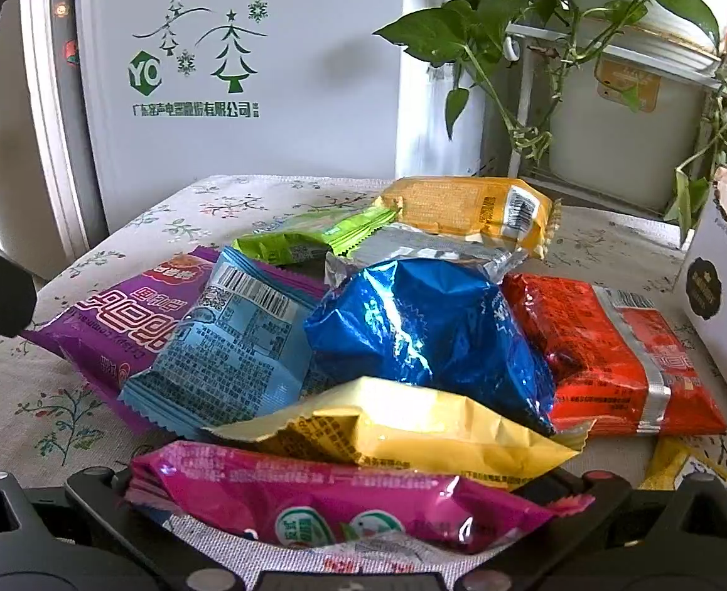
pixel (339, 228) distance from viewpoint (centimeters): 23
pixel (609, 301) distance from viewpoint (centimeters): 19
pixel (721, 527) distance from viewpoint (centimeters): 6
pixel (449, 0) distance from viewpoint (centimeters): 37
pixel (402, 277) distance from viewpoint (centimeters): 12
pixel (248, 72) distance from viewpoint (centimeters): 42
